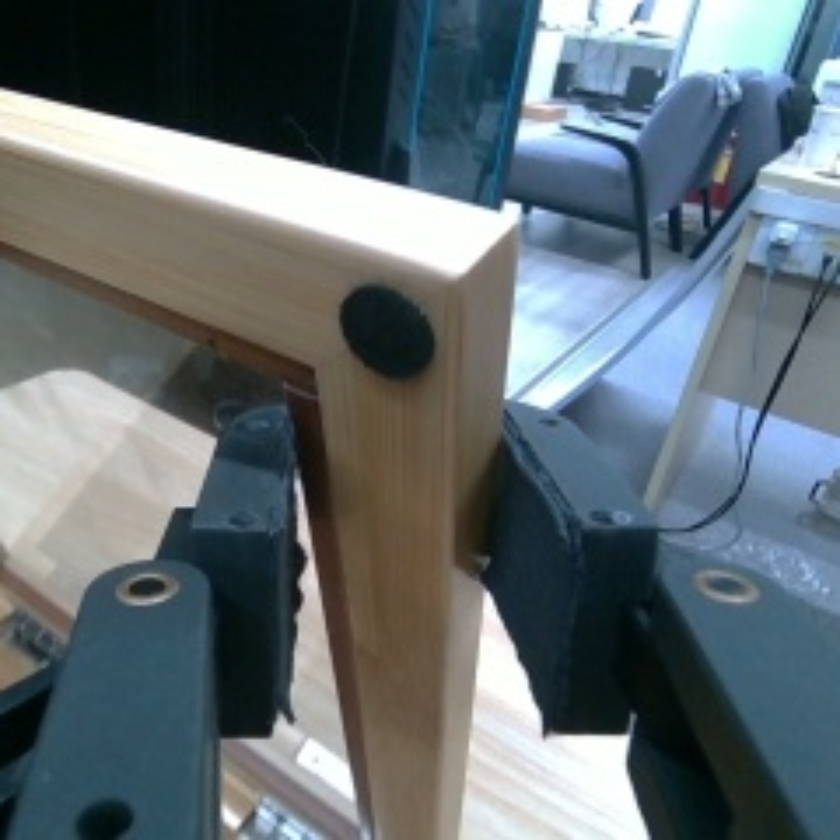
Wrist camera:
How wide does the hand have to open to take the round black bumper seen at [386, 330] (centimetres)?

1.1 centimetres wide.

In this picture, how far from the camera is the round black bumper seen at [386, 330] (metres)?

Roughly 0.075 metres.

